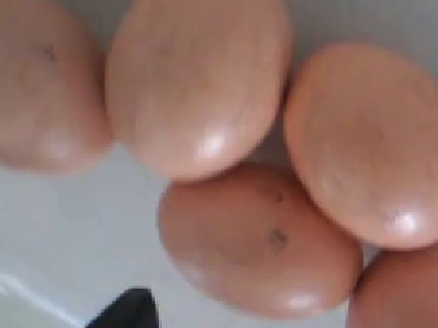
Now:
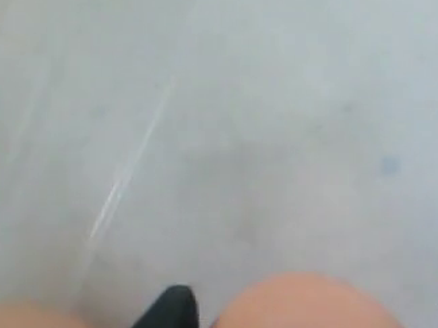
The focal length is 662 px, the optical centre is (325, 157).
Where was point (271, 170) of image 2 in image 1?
out of view
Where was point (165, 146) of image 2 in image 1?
out of view
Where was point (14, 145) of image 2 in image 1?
out of view
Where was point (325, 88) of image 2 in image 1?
out of view
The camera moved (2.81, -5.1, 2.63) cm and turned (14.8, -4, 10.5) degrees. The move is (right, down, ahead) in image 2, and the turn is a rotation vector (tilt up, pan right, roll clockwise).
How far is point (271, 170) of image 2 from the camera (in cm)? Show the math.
Match in image 1: out of view, so can't triangulate
Depth by eye ≈ 14.8 cm
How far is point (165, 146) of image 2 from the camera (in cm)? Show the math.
Match in image 1: out of view, so can't triangulate
Depth by eye ≈ 14.8 cm
